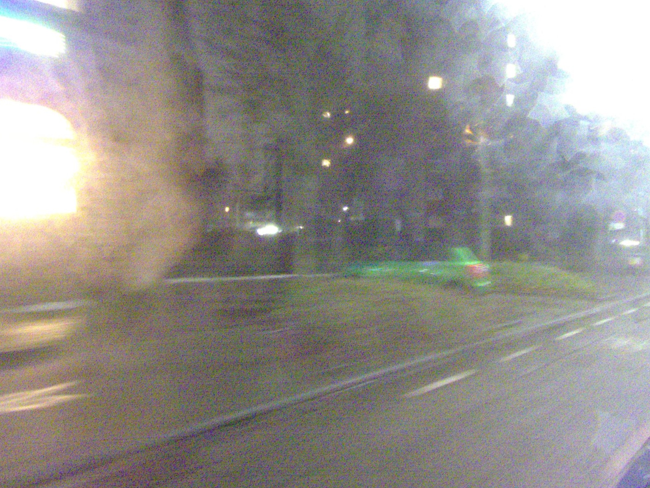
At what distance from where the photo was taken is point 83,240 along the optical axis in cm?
872

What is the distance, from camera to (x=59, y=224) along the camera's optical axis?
851 cm

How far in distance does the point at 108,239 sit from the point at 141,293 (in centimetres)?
137

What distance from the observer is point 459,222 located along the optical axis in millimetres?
39470

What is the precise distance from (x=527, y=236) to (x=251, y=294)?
120 ft

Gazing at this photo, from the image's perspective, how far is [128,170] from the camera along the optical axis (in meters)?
9.26

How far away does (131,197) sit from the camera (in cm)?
930

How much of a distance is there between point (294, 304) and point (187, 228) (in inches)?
676

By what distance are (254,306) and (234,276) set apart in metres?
5.05

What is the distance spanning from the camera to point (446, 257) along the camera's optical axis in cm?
976

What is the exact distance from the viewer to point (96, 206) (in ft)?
29.1

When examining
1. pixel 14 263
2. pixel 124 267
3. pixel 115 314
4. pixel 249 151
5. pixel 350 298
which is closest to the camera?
pixel 350 298

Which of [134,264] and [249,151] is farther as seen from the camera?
[249,151]

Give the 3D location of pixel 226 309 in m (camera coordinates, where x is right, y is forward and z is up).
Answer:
(-1.88, 7.98, -1.21)

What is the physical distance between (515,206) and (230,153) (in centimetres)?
2985

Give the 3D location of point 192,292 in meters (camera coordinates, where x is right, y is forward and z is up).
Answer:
(-3.20, 10.04, -1.12)

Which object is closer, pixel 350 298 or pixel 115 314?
pixel 350 298

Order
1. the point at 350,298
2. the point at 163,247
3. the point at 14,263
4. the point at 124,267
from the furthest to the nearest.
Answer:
the point at 163,247 → the point at 124,267 → the point at 14,263 → the point at 350,298

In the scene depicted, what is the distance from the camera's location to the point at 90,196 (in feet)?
28.8

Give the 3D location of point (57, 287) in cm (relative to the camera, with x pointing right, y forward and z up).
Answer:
(-434, 678, -68)

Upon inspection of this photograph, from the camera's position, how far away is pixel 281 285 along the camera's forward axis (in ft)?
29.7

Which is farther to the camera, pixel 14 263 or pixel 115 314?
pixel 14 263

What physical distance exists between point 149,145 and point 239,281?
442 cm
